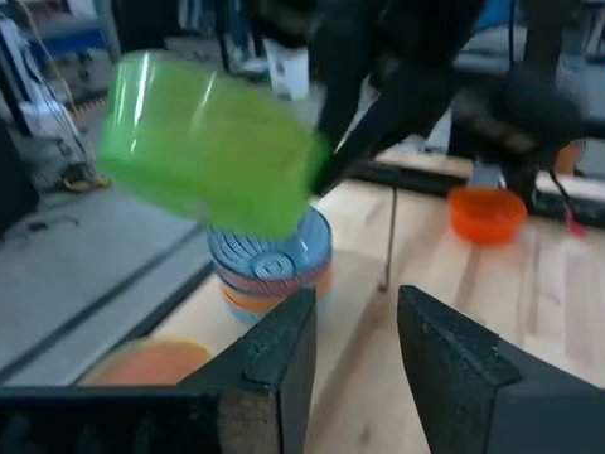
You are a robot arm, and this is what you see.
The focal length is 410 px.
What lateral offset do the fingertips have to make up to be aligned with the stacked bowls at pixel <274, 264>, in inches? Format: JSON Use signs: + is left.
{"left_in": 2.1}
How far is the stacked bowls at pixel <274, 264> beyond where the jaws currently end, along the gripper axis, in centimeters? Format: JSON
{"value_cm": 24.2}
